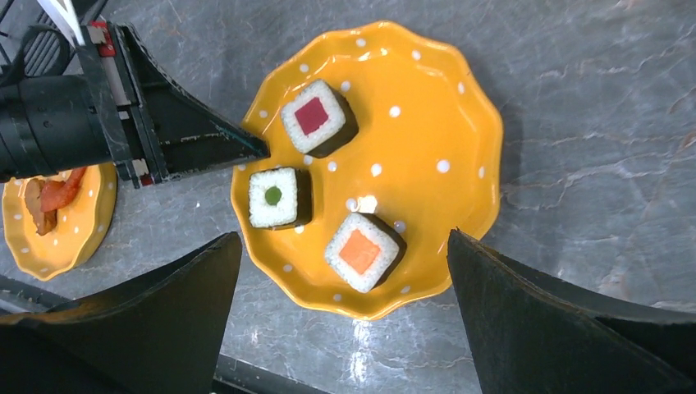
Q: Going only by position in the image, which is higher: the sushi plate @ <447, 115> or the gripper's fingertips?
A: the sushi plate @ <447, 115>
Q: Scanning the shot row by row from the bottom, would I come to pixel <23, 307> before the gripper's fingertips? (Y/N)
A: Y
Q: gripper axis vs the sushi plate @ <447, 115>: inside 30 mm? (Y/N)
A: N
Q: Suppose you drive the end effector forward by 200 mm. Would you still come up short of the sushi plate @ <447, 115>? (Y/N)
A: N
